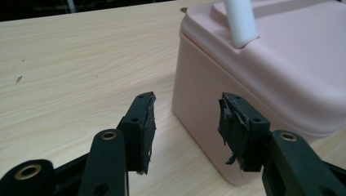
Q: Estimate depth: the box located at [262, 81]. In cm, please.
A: Approx. 12.6 cm.
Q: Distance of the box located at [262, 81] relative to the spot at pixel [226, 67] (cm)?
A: Approx. 3.1 cm.
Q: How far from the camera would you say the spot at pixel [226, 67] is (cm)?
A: Approx. 14.5 cm.
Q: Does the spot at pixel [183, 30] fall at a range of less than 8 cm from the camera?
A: Nope.
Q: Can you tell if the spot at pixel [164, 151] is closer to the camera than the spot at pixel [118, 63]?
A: Yep.
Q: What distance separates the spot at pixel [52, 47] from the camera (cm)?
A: Approx. 34.4 cm.
